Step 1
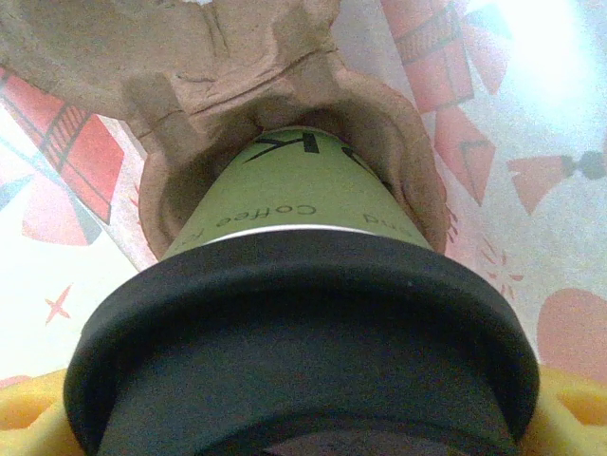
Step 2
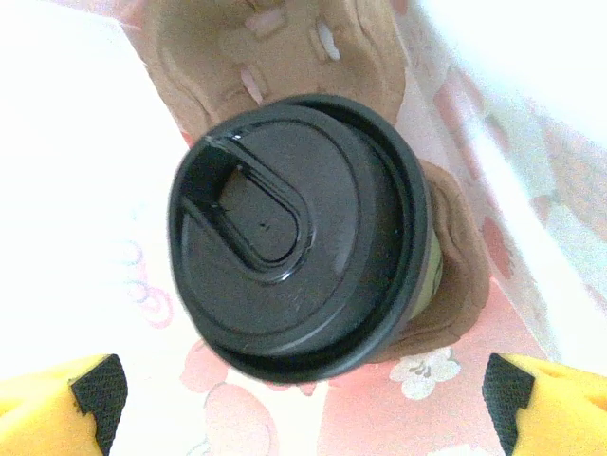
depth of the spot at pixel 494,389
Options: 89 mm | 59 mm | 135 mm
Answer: 89 mm
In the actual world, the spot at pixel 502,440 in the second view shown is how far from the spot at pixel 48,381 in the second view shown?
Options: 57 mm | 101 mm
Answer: 101 mm
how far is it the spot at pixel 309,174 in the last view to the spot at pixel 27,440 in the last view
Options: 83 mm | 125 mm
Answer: 83 mm
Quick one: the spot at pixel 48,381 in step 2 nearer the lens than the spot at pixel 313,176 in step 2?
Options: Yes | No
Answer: Yes
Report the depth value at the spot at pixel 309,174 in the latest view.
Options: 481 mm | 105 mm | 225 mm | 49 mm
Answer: 105 mm
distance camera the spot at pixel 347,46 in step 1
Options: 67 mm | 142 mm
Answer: 142 mm
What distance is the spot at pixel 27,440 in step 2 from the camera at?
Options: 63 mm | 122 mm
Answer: 63 mm
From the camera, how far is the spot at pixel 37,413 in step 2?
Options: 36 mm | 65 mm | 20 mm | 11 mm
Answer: 65 mm
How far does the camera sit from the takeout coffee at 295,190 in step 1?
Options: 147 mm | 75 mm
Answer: 75 mm
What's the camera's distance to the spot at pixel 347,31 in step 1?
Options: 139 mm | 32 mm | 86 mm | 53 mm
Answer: 139 mm
